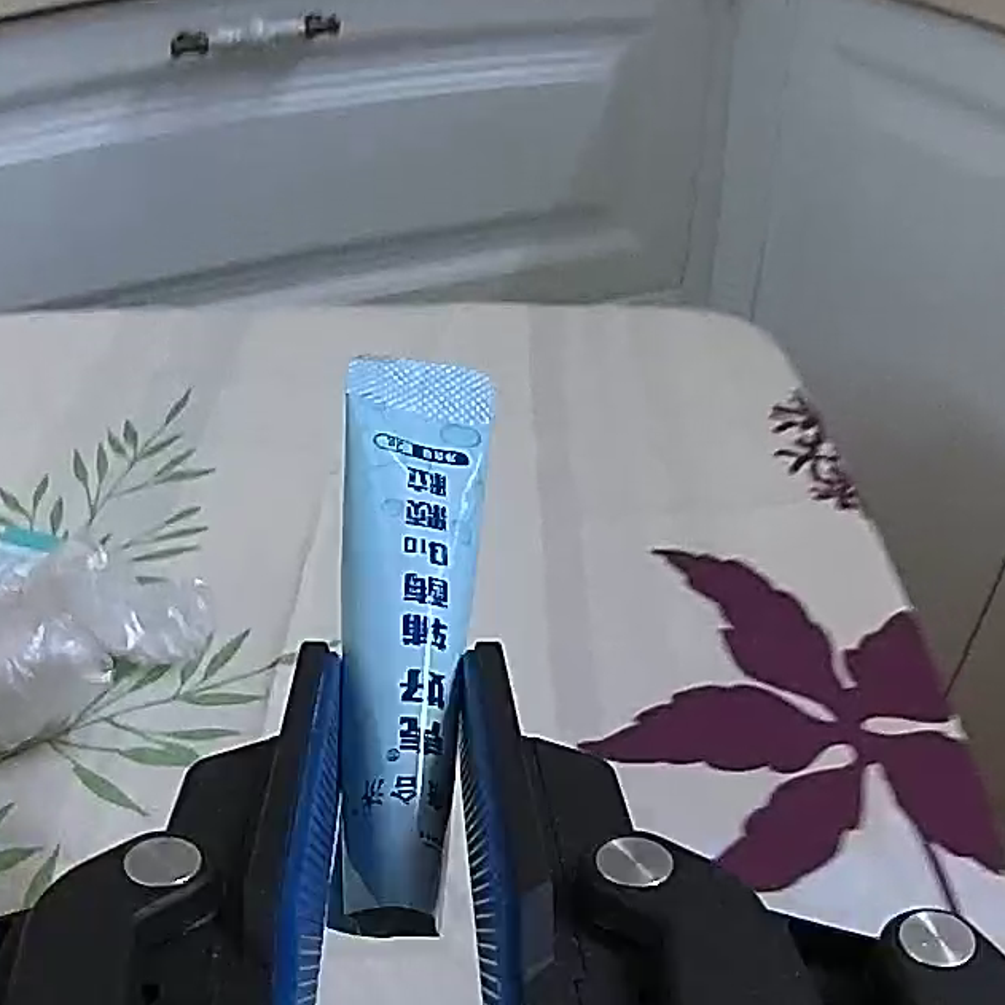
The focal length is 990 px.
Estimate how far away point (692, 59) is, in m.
0.78
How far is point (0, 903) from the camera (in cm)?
19.9
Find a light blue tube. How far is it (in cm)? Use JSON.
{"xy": [421, 421], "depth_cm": 14.7}
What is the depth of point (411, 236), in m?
0.79
